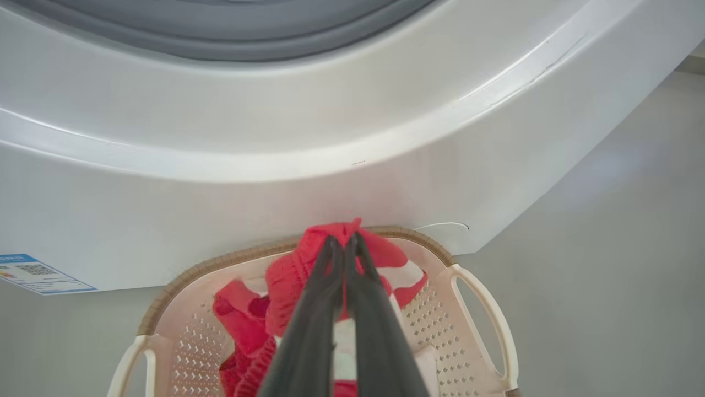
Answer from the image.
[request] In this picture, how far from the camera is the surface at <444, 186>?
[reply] It's roughly 0.221 meters from the lens.
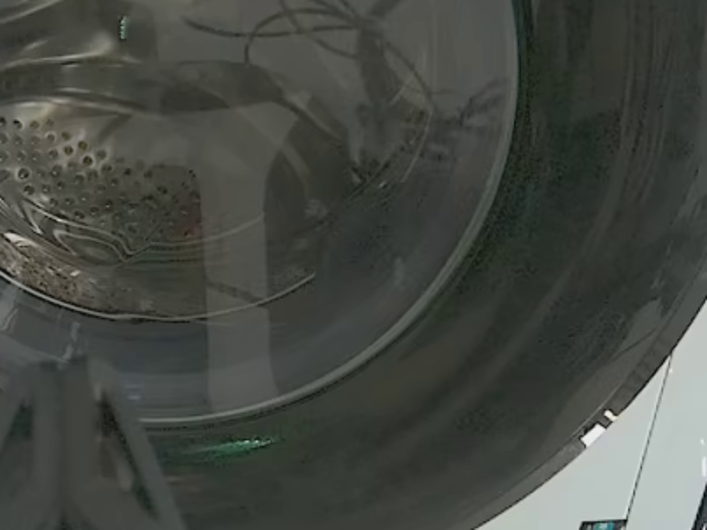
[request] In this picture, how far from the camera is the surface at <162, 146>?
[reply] It's roughly 0.354 meters from the lens.
